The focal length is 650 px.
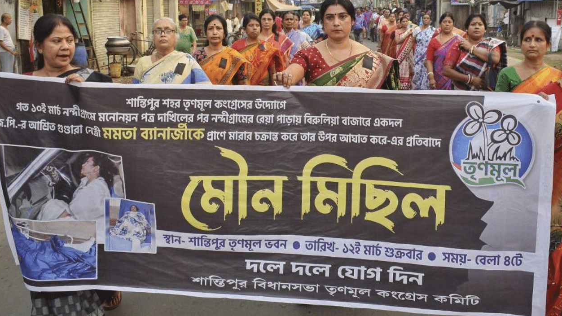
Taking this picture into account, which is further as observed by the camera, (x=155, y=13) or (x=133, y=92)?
(x=155, y=13)

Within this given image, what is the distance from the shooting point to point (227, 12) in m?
29.5

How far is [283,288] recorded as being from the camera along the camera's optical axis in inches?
114

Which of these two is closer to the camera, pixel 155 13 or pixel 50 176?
pixel 50 176

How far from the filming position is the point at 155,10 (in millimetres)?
23141

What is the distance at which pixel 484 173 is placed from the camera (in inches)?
107

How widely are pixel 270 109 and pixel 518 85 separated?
62.9 inches

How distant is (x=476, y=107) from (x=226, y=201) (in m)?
1.16

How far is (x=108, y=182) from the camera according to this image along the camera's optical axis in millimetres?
2949

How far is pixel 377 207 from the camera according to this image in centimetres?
281

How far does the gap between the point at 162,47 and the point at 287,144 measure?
5.13ft

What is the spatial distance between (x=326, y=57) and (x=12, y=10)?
34.6 ft

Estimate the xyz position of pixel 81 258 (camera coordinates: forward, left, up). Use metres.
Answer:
(2.99, 0.93, -0.47)

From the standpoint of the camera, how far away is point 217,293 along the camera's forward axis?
116 inches

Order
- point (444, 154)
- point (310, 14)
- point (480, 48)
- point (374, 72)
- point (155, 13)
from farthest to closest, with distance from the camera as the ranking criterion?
point (155, 13) → point (310, 14) → point (480, 48) → point (374, 72) → point (444, 154)

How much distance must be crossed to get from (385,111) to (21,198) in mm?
1717

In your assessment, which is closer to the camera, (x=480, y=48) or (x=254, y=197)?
(x=254, y=197)

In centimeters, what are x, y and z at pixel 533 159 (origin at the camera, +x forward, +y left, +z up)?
(269, -105, 0)

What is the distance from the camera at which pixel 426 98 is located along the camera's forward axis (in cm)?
279

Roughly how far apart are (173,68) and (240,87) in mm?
1159

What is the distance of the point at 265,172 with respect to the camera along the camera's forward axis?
2889 mm

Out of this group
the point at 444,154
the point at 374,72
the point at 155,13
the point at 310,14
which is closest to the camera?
the point at 444,154

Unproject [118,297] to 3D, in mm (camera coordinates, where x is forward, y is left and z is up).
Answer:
(3619, 913, -784)
